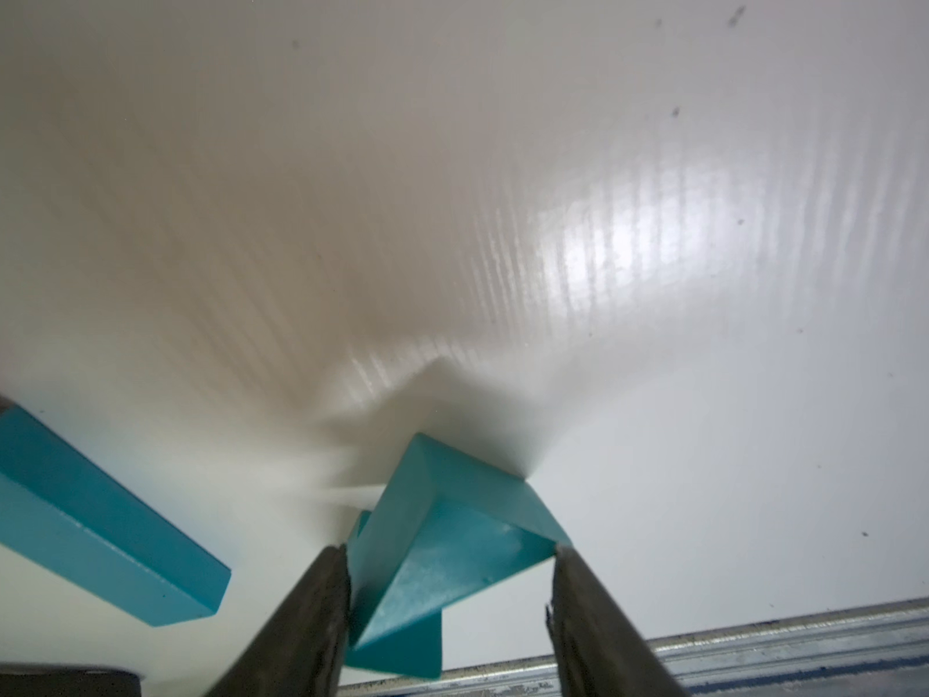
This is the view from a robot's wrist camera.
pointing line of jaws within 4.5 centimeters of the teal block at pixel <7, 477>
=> no
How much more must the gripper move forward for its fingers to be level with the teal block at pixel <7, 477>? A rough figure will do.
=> 1 centimeter
